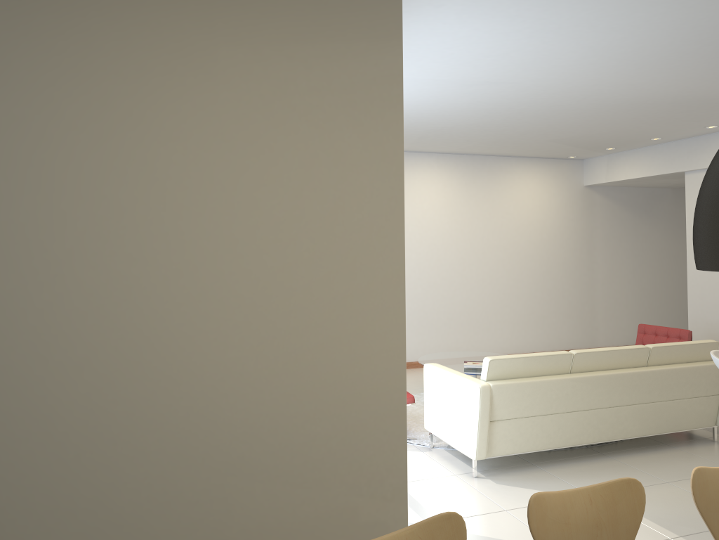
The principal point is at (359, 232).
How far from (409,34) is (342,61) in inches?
63.4

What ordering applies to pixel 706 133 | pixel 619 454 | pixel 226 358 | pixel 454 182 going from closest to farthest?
pixel 226 358 → pixel 619 454 → pixel 706 133 → pixel 454 182

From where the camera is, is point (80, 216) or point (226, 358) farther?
point (226, 358)

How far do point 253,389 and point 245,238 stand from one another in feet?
2.03

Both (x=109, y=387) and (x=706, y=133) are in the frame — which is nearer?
(x=109, y=387)

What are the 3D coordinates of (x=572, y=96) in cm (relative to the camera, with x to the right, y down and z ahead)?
(204, -130, 594)

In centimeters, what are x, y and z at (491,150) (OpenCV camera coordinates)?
(197, -122, 923)

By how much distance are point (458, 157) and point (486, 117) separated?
2641 millimetres

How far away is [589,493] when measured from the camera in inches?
90.8

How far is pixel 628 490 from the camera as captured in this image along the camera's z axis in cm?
231

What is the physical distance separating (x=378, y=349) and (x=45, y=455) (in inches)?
53.3

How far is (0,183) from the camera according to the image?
226 cm

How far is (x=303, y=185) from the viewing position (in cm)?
264

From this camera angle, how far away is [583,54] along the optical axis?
4636mm

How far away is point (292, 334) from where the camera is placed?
2607 mm

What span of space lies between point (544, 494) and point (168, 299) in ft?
5.18

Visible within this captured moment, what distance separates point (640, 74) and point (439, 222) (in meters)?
4.44

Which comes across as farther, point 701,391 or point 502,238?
point 502,238

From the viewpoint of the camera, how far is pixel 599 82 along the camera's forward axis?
214 inches

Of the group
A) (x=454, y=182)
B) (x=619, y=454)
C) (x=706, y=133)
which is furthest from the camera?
(x=454, y=182)

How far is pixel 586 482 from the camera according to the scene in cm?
465

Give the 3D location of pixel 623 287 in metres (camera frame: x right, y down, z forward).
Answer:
(4.43, 0.92, 10.45)

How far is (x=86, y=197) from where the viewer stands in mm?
2355
